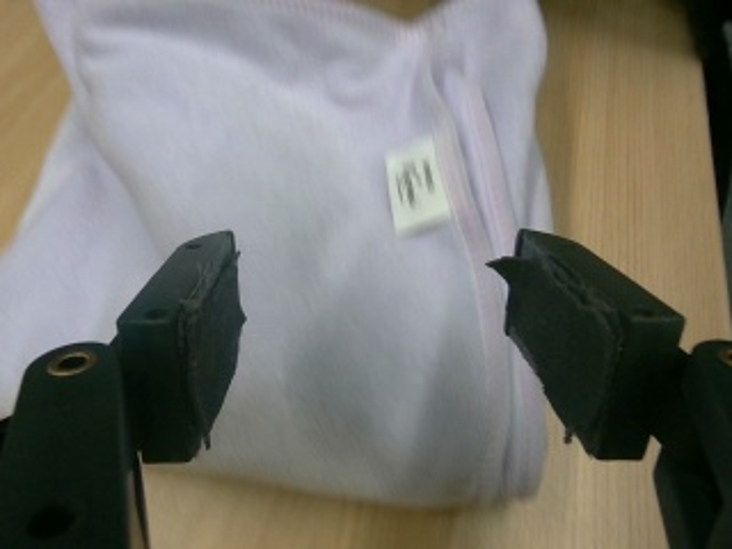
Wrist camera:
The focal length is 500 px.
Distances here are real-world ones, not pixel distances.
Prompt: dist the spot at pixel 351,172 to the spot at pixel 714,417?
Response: 0.175 meters

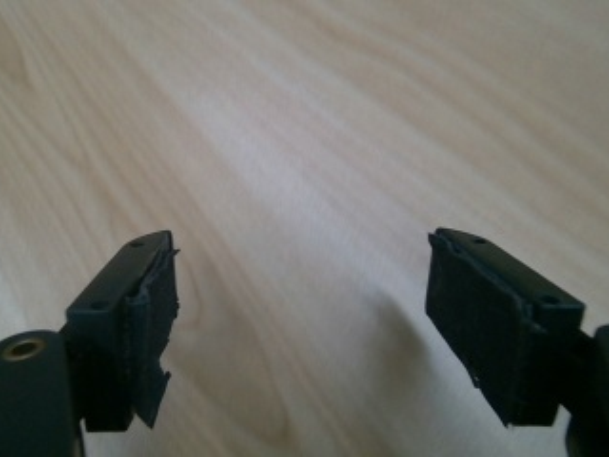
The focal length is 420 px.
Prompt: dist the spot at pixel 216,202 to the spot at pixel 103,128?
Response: 0.052 meters

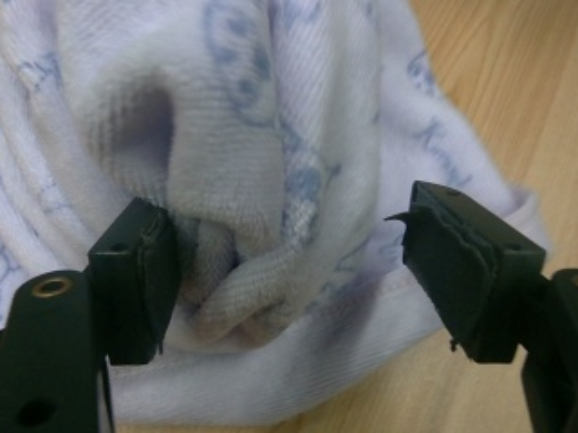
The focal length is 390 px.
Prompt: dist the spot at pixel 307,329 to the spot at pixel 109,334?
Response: 0.062 meters

